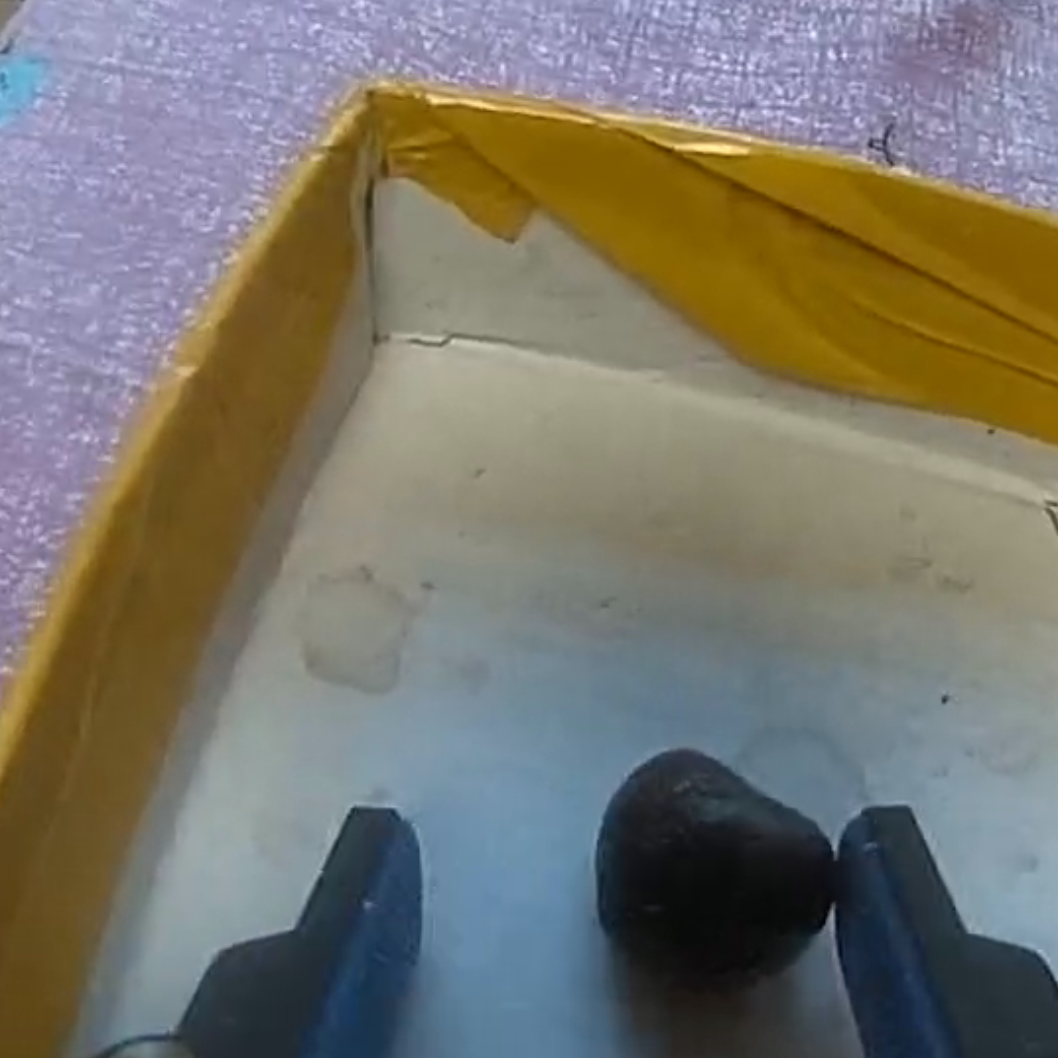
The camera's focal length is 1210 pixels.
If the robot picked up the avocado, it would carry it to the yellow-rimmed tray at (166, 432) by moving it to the left in the frame.
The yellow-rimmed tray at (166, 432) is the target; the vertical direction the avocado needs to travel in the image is up.
